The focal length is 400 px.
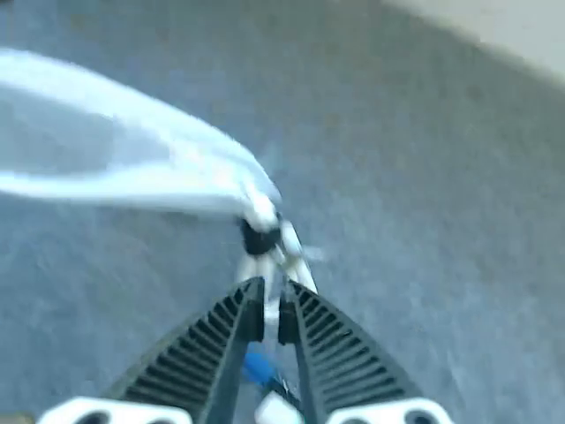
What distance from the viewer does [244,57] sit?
0.393 meters

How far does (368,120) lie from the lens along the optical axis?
34.4 centimetres

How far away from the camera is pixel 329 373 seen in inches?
3.46

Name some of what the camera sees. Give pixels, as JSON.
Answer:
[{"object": "blue pen", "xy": [258, 366]}]

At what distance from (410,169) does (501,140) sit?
84 mm

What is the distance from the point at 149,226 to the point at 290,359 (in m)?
0.139

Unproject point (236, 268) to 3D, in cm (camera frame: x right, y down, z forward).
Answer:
(-4.1, 3.9, 28.0)

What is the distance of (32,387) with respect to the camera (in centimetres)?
24.4

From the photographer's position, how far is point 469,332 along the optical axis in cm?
25.9

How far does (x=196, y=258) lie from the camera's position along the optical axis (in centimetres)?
28.3

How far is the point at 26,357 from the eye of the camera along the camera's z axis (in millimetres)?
253

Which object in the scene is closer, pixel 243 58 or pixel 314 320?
pixel 314 320

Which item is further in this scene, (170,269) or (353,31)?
(353,31)

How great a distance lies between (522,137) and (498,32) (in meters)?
0.118

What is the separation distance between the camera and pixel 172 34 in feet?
1.362

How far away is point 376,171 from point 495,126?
116mm

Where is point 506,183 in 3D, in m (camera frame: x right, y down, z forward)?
(0.164, -0.023, 0.309)

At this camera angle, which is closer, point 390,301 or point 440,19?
point 390,301
